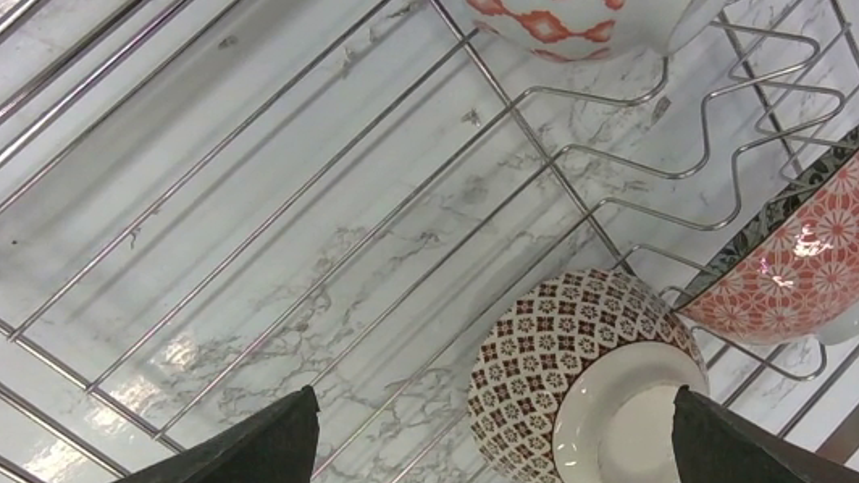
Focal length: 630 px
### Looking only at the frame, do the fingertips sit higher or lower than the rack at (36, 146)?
lower

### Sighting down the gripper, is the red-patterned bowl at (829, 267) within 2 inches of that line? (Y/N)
N

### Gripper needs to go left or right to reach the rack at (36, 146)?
left

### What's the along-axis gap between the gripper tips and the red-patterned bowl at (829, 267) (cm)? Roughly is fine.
roughly 8 centimeters

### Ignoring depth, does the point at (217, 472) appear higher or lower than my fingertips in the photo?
lower

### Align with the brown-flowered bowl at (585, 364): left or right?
right

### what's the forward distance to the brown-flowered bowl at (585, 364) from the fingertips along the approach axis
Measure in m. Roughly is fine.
roughly 0.07 meters

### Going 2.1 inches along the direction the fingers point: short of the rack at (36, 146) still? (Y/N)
Y

